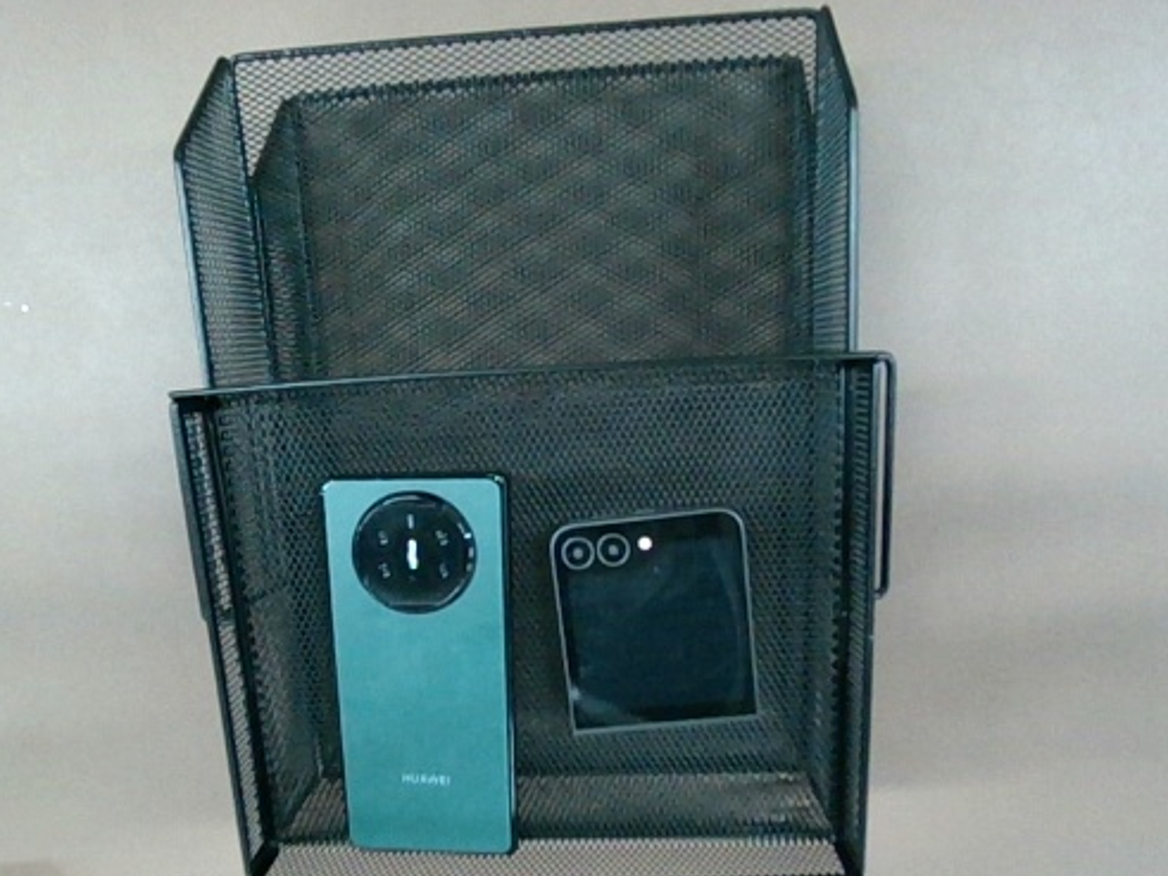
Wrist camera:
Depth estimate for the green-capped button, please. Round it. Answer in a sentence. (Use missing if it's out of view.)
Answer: missing
